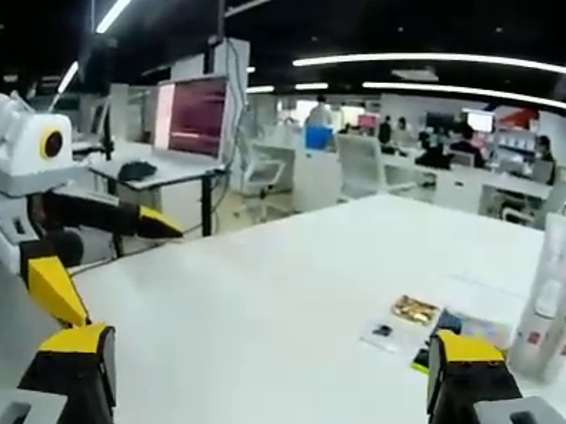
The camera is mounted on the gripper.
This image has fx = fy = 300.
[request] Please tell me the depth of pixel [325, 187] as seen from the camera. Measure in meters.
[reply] 2.770 m
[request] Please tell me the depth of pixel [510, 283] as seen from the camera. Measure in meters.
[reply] 0.461 m
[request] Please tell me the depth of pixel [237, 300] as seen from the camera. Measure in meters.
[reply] 0.416 m
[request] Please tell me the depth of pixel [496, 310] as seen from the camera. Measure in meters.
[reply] 0.381 m
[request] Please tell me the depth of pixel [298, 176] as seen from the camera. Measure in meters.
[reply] 3.062 m
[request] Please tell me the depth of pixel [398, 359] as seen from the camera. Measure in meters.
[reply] 0.305 m
